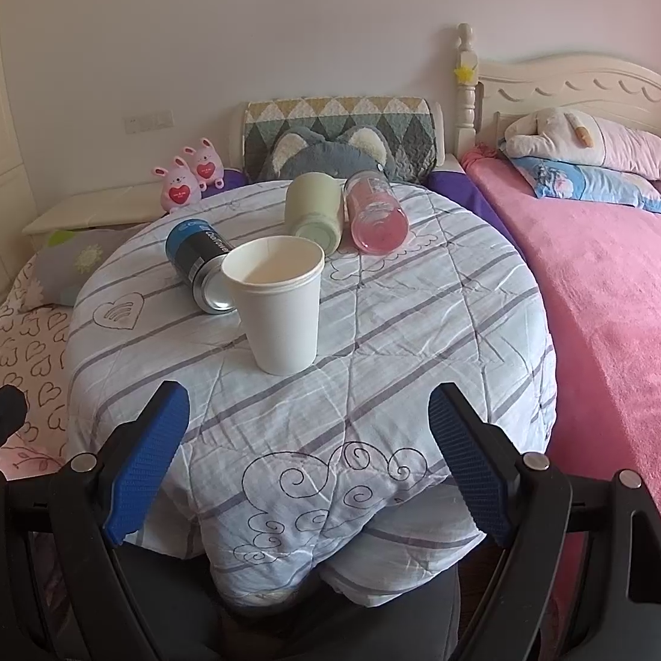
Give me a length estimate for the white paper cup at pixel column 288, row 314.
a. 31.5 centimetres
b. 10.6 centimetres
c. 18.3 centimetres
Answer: b. 10.6 centimetres
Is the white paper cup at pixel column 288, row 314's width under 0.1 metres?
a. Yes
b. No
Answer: a. Yes
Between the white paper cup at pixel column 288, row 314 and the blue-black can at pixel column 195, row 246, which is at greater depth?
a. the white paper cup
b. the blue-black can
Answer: b. the blue-black can
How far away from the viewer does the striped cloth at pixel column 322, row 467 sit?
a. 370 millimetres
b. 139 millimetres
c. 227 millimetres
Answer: c. 227 millimetres
